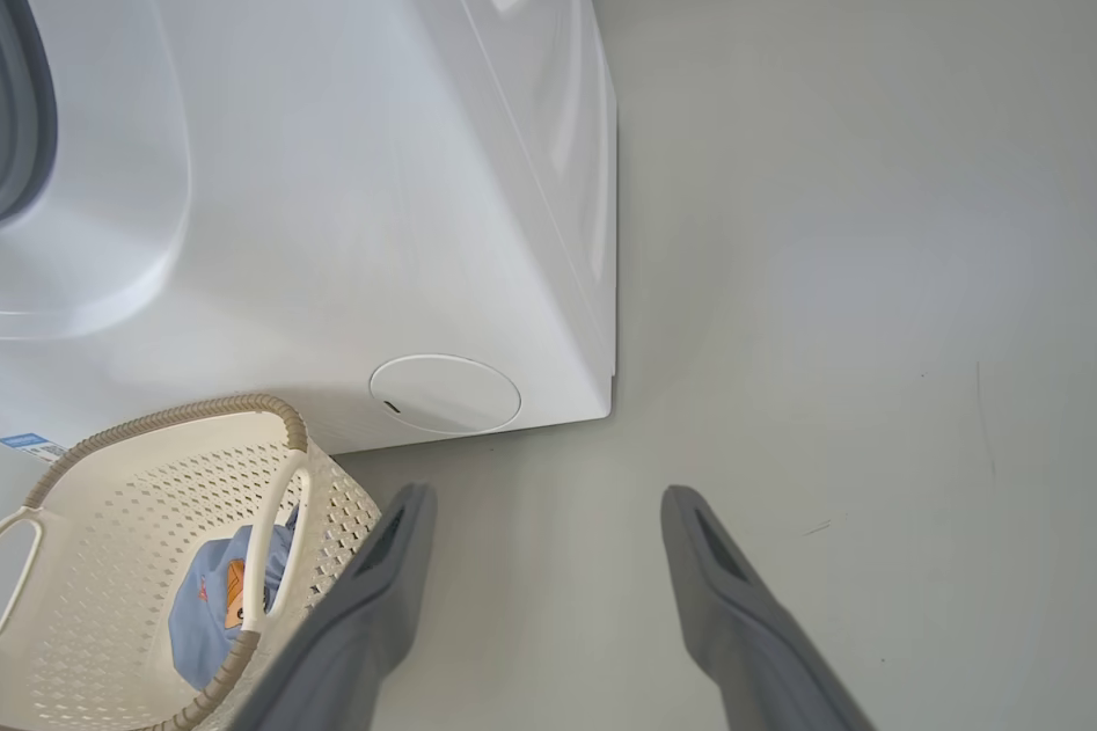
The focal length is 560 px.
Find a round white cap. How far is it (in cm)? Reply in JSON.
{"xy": [444, 393], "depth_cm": 41.6}
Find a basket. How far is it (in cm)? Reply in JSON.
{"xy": [89, 569], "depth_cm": 47.6}
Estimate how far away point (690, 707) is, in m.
0.327
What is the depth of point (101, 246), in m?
0.327
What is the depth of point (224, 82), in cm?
21.9
